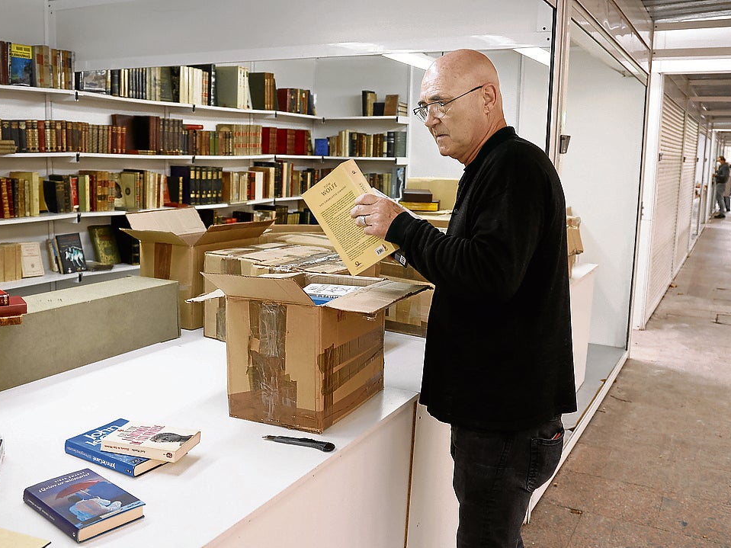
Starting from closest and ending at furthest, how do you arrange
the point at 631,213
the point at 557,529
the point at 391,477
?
the point at 391,477
the point at 557,529
the point at 631,213

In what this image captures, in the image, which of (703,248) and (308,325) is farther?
(703,248)

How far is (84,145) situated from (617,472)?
418 cm

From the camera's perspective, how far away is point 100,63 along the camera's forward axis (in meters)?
4.41

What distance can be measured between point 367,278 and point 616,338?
4192 millimetres

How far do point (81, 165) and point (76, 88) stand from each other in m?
0.65

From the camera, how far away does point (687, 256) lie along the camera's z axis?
12.3m

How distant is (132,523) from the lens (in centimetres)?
131

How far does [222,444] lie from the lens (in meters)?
1.68

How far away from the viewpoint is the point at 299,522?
1.56 m

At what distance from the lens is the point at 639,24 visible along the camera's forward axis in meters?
4.81

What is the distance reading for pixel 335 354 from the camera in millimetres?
1776

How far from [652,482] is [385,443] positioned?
2251 millimetres

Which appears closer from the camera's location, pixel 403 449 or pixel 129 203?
pixel 403 449

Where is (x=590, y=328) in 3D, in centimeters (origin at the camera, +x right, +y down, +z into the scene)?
(184, 44, 574)

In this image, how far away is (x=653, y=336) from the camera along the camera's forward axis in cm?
663

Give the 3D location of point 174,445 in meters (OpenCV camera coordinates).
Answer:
(-0.43, 0.39, 1.55)

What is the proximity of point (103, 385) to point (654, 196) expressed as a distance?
5.87 metres

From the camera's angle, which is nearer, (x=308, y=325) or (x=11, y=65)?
(x=308, y=325)

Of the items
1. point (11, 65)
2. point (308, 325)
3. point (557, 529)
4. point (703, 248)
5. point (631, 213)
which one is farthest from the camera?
point (703, 248)

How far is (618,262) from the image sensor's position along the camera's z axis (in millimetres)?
5505

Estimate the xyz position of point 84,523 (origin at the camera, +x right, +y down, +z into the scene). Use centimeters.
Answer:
(-51, 45, 124)

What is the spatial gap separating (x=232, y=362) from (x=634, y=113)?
4473mm
